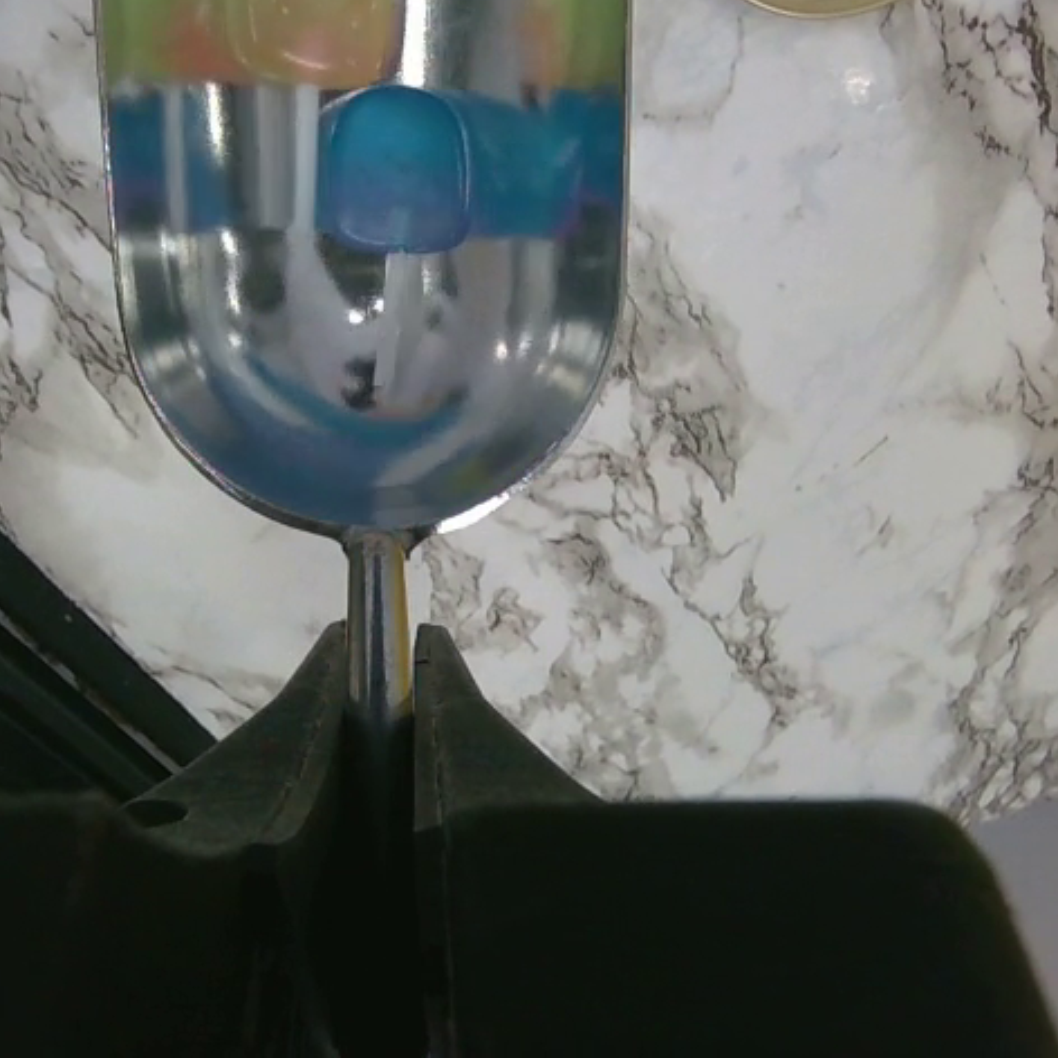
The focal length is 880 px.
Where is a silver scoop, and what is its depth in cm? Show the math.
Position in the image: (368, 173)
Endpoints: (135, 362), (606, 362)
Size in the image = 606 - 135 = 471 px
True size ≈ 6.0 cm
Depth = focal length * true size / size in the image = 880 * 6.0 / 471 = 11.2 cm
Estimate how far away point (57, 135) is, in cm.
19.7
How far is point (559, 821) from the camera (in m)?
0.034
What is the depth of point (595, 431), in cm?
26.8
